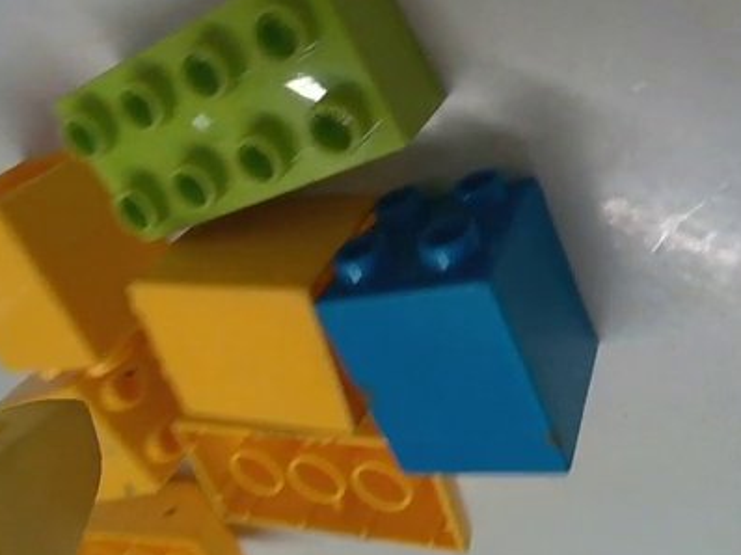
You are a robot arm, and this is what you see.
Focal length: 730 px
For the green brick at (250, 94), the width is 3.1 centimeters.
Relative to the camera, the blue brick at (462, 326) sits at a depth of 10.8 centimeters.
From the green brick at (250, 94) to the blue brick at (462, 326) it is 4.9 centimeters.
